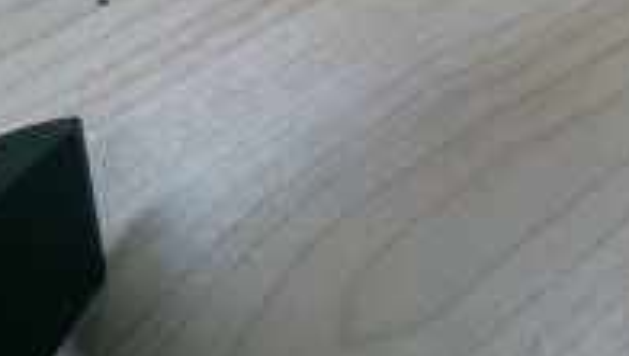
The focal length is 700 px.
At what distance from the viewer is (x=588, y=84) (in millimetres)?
109

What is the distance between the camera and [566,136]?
0.107 meters

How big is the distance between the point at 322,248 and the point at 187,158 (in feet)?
0.083

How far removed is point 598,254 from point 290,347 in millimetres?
47

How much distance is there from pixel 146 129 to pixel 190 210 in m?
0.015

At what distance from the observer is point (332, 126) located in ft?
0.361

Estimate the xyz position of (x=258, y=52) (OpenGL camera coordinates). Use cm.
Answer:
(-0.9, 2.1, -11.5)

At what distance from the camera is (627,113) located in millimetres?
107

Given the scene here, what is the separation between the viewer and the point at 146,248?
4.18 inches

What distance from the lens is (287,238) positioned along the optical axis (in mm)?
105

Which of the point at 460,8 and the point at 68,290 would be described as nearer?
the point at 68,290

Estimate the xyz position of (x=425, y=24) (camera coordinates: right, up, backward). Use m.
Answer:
(0.019, 0.026, -0.115)

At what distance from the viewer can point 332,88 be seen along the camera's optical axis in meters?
0.112

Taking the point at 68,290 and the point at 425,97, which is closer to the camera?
the point at 68,290

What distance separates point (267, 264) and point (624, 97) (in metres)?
0.062

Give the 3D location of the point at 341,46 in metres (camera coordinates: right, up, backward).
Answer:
(0.005, 0.022, -0.114)

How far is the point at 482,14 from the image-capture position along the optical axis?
11.5 cm

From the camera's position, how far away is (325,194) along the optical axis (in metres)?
0.107

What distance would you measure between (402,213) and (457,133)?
0.052 feet

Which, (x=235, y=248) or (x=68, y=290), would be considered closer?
(x=68, y=290)
